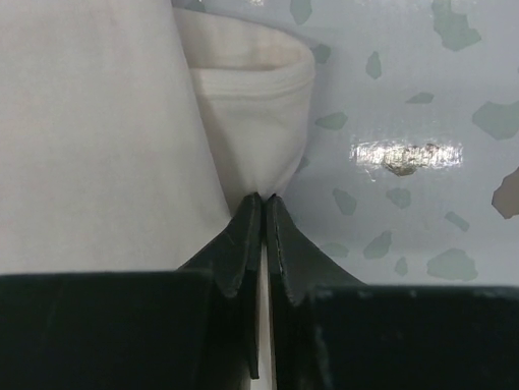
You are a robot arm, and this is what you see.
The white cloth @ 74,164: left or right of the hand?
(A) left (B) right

A

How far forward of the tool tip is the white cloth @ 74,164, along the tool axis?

0.6 cm

